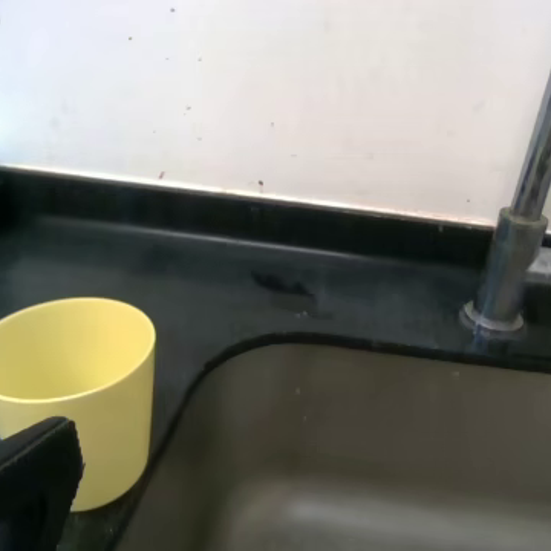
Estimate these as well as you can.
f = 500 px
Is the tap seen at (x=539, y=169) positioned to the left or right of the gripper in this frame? Right.
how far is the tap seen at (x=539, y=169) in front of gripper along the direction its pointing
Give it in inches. 11.5 in.
